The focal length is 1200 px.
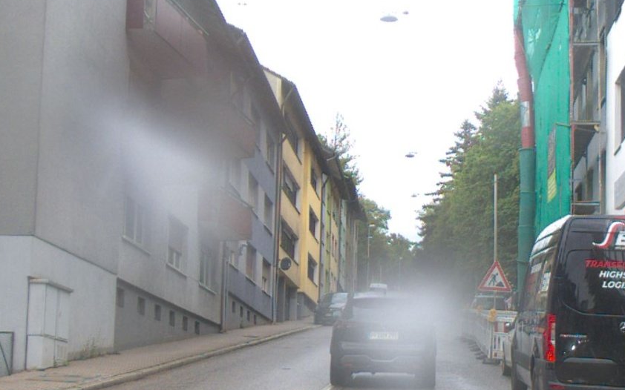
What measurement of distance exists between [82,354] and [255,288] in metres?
26.4

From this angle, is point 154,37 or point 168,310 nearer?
point 154,37

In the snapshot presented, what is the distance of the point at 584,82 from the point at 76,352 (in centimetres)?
1929

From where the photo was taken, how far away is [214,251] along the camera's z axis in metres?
41.2

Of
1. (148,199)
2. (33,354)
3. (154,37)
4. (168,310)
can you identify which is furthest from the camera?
(168,310)

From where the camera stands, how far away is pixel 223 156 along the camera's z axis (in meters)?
41.8

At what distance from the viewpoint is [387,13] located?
107ft

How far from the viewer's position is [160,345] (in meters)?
32.4

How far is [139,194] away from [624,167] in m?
12.2

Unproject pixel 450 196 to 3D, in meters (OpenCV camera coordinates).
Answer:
(3.44, 0.02, 29.88)

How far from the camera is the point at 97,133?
26.2 m

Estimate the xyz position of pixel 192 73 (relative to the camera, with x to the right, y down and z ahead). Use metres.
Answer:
(-3.15, -3.05, 32.02)

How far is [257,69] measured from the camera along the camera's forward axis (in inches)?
1898

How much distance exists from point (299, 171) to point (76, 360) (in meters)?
43.0

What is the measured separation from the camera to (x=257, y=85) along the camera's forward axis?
50.8 m

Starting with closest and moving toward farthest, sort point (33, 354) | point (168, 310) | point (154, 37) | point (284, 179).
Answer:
1. point (33, 354)
2. point (154, 37)
3. point (168, 310)
4. point (284, 179)

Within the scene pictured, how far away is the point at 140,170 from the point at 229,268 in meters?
13.9

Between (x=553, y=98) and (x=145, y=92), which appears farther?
(x=553, y=98)

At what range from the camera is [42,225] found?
885 inches

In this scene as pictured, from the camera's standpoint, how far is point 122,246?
92.6ft

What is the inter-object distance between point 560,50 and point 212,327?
1502 centimetres

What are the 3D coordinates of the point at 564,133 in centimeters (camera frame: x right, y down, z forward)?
(690, -162, 3266)

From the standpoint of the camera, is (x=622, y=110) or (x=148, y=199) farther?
(x=148, y=199)
